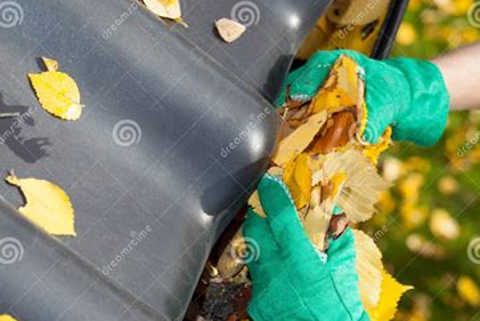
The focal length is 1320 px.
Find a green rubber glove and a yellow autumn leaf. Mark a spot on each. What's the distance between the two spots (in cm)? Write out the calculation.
Green rubber glove: pixel (310, 301), depth ~ 123.3 cm
Yellow autumn leaf: pixel (368, 269), depth ~ 129.2 cm
Offset across the image ~ 6.3 cm
Depth offset = 129.2 - 123.3 = 5.9 cm
Total distance = sqrt(offset across the image**2 + depth offset**2) = sqrt(6.3**2 + 5.9**2) = 8.6 cm
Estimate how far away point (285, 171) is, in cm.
123.1
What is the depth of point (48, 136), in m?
1.11
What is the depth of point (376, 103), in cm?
136.8
